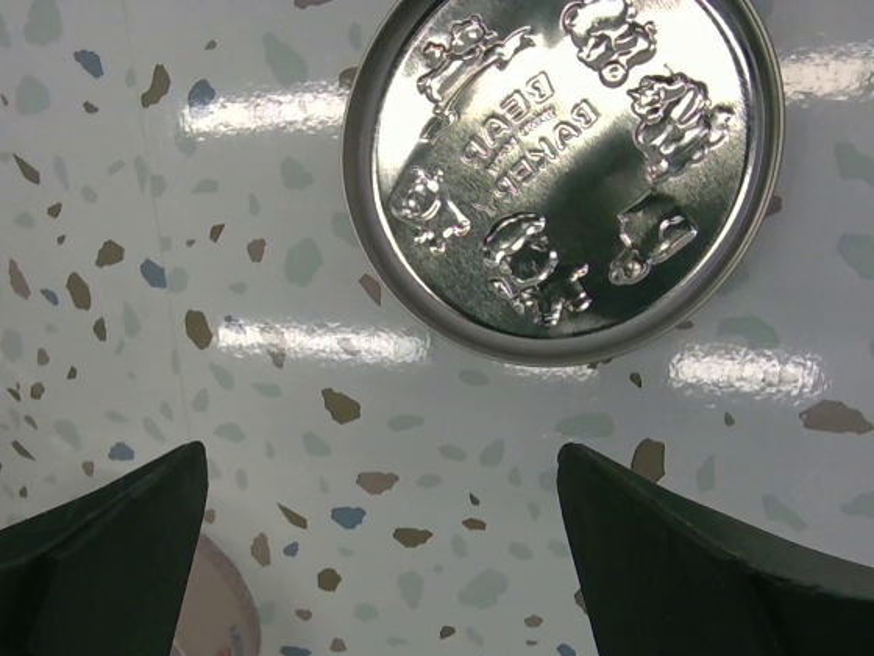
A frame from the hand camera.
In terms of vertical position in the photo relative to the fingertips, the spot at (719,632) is further down.
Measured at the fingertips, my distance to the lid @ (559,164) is 12 centimeters.
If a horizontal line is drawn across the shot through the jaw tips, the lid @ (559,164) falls above it.
